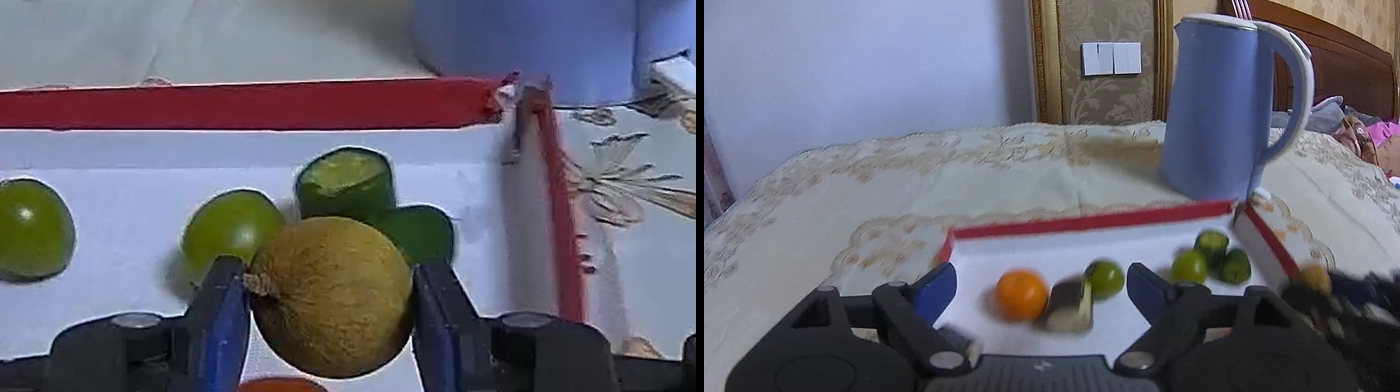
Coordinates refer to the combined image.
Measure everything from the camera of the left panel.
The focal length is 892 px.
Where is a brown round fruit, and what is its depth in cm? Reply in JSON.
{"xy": [334, 297], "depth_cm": 13.1}
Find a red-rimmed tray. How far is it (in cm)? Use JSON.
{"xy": [171, 106], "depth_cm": 34.3}
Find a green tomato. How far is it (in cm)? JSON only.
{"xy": [27, 226], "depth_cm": 28.0}
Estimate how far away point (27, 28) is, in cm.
50.1
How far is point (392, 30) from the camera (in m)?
0.458
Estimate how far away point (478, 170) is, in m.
0.328
